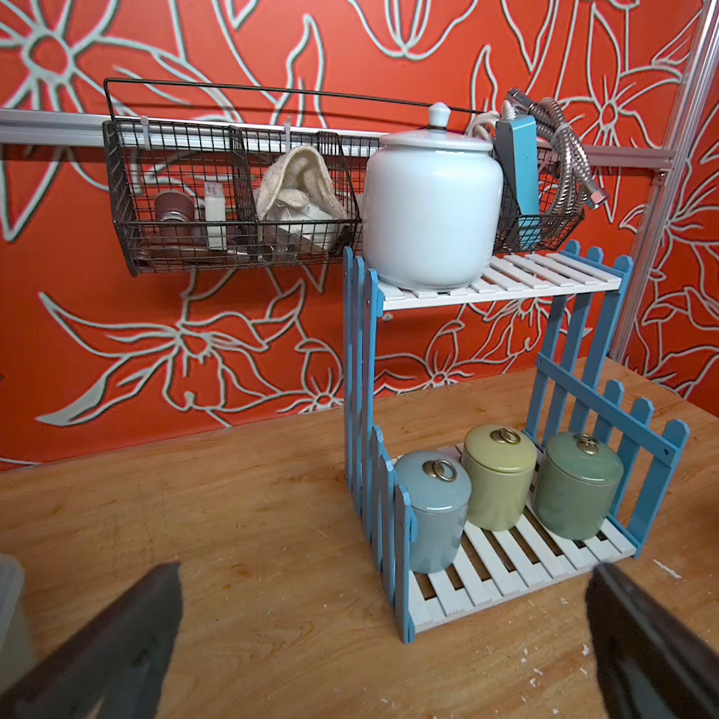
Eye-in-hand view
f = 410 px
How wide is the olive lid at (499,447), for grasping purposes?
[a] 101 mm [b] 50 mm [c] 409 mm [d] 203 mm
b
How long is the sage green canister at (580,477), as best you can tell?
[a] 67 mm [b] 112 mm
b
